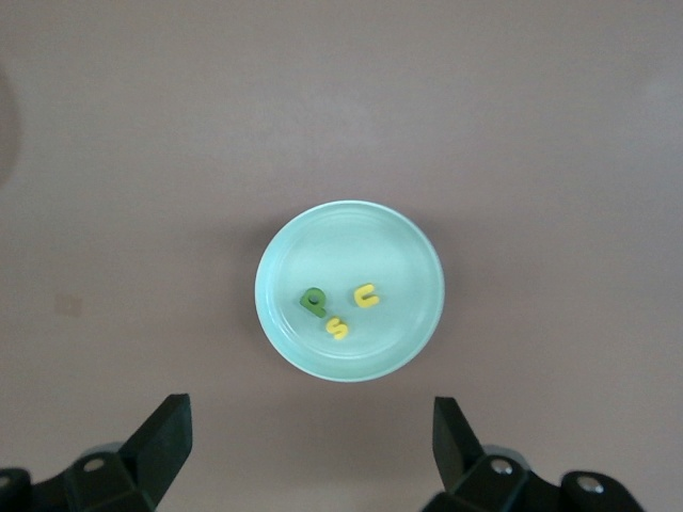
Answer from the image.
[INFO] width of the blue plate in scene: 0.20 m.
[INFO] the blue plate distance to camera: 0.46 m.
